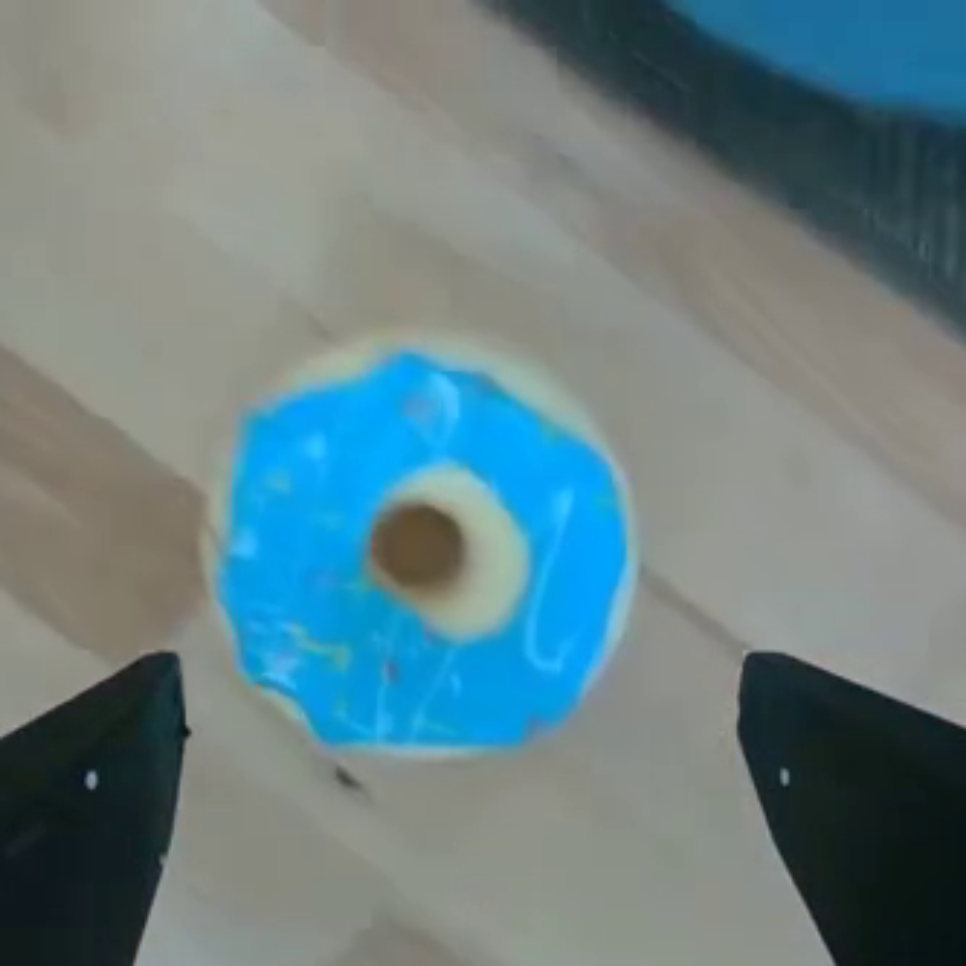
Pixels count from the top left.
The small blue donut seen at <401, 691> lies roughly 3 inches from the fingertips.
